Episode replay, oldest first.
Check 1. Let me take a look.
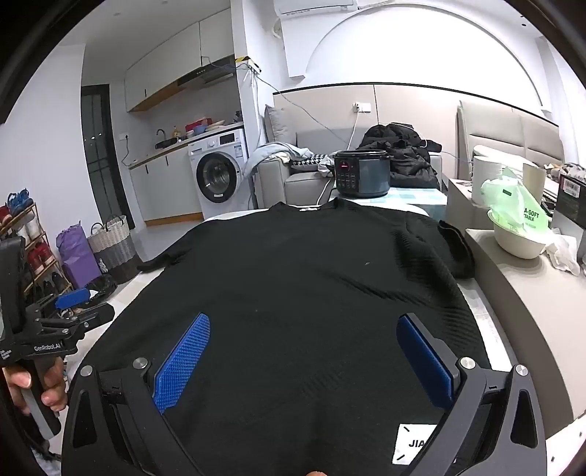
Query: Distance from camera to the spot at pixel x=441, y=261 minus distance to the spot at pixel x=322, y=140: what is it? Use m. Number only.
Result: -1.95
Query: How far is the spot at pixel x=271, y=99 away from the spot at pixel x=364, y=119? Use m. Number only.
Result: 1.07
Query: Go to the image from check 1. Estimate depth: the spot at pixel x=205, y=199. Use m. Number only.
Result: 2.25
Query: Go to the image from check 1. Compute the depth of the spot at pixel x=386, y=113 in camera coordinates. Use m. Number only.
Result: 2.05
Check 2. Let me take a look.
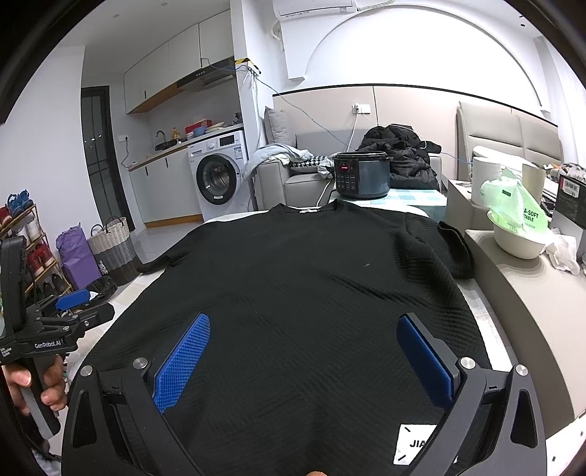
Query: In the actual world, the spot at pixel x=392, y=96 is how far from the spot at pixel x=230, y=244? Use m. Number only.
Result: 2.57
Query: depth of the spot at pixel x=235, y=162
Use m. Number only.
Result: 1.93
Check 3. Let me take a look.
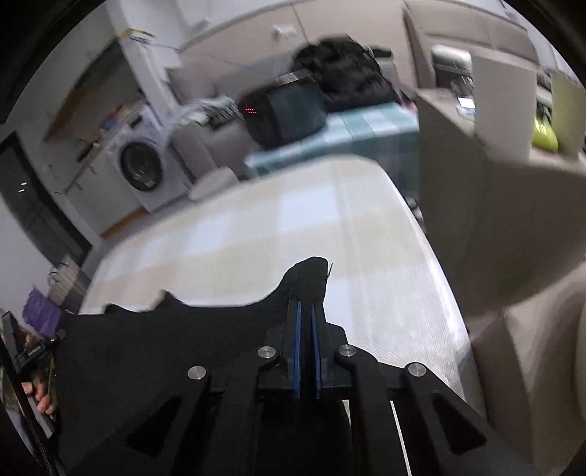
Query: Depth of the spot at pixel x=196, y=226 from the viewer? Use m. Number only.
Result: 0.32
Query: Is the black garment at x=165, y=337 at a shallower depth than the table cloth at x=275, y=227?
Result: yes
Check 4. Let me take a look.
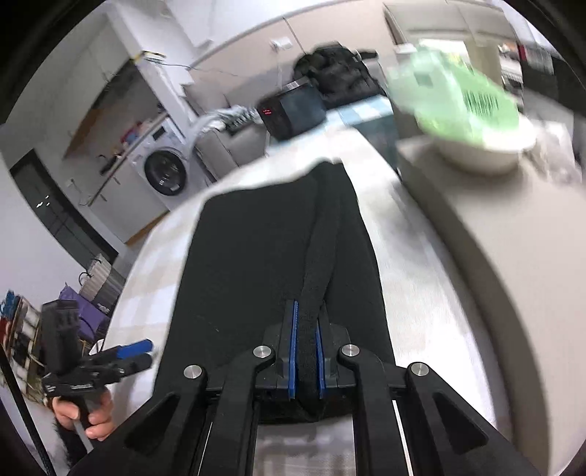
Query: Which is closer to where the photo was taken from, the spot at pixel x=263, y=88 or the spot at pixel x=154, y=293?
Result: spot at pixel x=154, y=293
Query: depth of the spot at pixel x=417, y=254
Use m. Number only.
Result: 0.20
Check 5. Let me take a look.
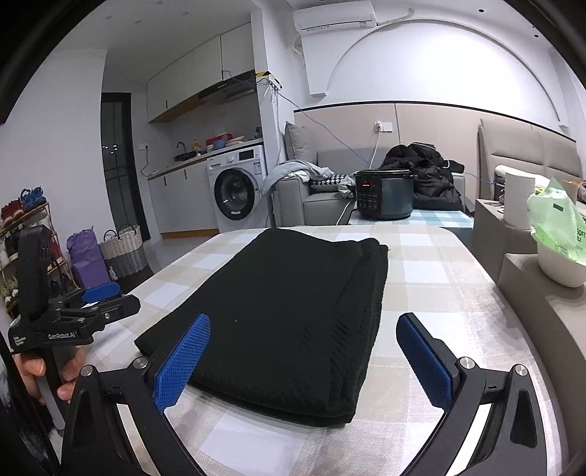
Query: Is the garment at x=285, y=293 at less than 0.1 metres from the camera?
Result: no
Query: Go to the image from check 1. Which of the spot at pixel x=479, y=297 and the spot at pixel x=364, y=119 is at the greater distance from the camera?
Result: spot at pixel x=364, y=119
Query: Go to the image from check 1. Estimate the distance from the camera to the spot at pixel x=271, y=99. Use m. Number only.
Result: 2.08
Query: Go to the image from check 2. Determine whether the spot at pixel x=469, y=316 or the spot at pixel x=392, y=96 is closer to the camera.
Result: spot at pixel x=469, y=316
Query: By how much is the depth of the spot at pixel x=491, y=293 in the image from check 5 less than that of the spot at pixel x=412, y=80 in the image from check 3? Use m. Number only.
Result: 1.25
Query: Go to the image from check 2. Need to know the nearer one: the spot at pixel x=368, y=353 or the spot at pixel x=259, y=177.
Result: spot at pixel x=368, y=353
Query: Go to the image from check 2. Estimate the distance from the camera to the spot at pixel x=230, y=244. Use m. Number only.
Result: 0.50
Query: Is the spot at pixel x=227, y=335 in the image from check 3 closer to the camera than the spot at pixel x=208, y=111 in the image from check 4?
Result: yes
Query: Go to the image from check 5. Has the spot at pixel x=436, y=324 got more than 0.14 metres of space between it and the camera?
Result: yes
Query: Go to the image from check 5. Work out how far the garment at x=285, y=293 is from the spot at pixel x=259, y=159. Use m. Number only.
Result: 1.88
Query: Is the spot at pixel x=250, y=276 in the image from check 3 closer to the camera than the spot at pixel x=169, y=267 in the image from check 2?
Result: yes
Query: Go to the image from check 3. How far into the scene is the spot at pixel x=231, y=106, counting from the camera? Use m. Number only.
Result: 1.27
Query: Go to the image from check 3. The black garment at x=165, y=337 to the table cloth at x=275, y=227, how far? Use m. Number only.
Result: 0.18
